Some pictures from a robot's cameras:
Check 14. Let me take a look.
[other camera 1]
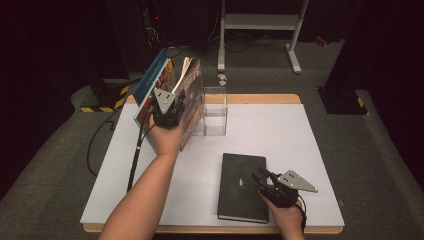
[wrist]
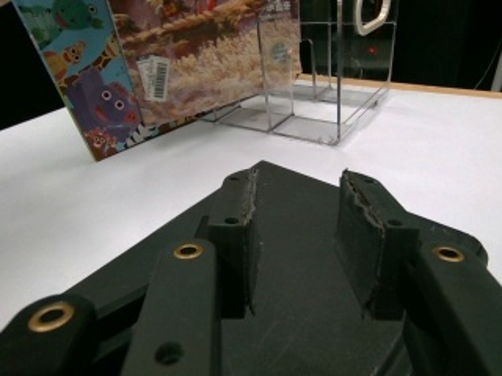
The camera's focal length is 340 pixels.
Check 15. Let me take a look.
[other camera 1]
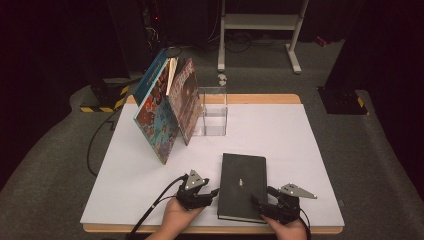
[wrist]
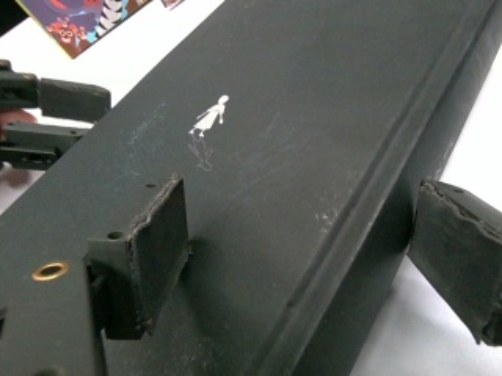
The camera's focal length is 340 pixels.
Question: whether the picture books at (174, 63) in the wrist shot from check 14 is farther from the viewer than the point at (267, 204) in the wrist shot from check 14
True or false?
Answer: true

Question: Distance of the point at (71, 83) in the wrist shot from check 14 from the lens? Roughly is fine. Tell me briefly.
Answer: It's 0.34 meters away.

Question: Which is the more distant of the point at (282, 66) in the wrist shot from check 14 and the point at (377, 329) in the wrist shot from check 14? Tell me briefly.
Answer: I'd go with the point at (282, 66) in the wrist shot from check 14.

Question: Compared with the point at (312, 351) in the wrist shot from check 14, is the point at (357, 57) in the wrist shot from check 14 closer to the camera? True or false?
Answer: false

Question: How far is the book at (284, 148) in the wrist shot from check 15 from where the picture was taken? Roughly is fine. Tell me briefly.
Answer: That's 0.10 meters.

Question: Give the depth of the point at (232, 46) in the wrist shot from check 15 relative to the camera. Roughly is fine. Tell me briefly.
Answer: 0.17 meters or so.

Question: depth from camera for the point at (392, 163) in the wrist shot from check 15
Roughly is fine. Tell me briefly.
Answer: 0.09 meters from the camera.

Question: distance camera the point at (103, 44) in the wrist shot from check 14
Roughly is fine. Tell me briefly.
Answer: Maybe 0.35 meters.

